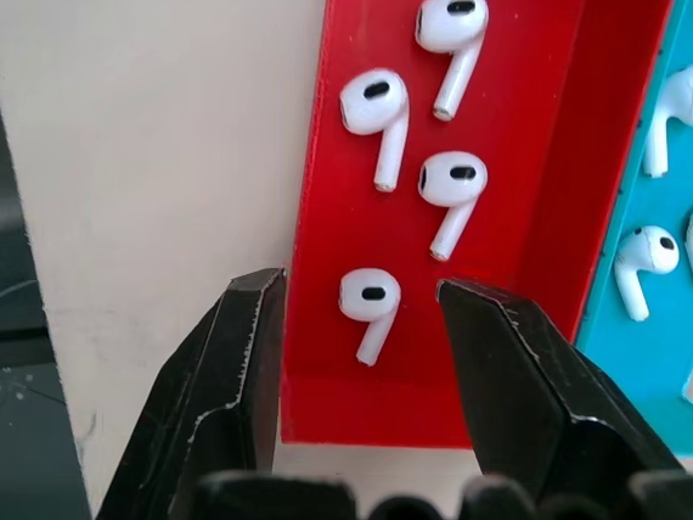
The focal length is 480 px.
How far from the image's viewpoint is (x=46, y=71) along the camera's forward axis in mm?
118

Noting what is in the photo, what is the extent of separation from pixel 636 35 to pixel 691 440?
0.397 feet

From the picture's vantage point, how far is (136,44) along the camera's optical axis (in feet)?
0.40

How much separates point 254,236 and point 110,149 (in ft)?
0.15

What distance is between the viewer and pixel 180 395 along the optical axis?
0.06 meters

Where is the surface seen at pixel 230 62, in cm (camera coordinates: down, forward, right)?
(-5.2, 12.5, -3.1)

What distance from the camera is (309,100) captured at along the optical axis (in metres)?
0.13

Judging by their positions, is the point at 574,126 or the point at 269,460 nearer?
the point at 269,460

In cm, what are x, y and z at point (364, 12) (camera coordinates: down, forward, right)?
(-6.4, 12.3, 0.5)

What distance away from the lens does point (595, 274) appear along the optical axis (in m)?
0.12

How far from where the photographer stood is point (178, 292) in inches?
5.47

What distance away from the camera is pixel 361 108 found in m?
0.12

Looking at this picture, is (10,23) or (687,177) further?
(687,177)

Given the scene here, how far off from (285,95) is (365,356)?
0.256 feet

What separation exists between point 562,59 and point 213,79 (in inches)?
3.79

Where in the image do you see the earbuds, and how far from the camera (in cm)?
[370, 298], 13.5 cm

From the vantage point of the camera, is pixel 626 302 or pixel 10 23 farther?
pixel 626 302

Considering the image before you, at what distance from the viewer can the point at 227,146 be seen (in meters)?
0.13
